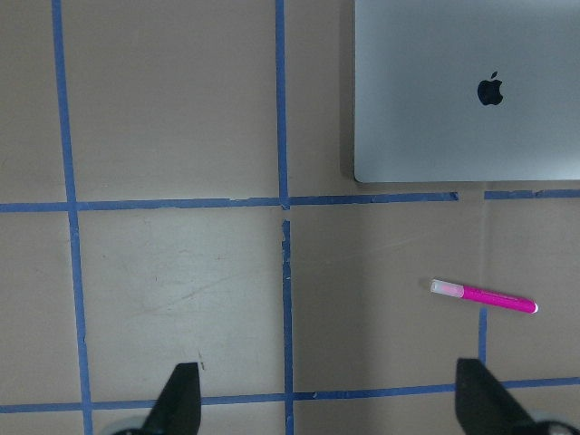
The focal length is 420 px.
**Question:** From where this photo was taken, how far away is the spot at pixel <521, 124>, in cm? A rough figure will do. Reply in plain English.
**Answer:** Along the camera's viewing axis, the spot at pixel <521, 124> is 48 centimeters out.

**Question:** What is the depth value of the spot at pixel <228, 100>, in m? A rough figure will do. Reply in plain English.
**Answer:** Along the camera's viewing axis, the spot at pixel <228, 100> is 0.47 meters out.

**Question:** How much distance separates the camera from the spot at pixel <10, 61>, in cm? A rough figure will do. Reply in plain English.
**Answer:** Along the camera's viewing axis, the spot at pixel <10, 61> is 45 centimeters out.

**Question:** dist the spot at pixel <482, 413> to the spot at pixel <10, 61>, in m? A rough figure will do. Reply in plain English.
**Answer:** The distance from the spot at pixel <482, 413> to the spot at pixel <10, 61> is 0.54 meters.

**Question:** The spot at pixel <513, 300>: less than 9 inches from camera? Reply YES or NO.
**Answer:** NO

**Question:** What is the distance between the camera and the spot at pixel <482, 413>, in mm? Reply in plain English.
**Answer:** The spot at pixel <482, 413> sits 125 millimeters from the camera.

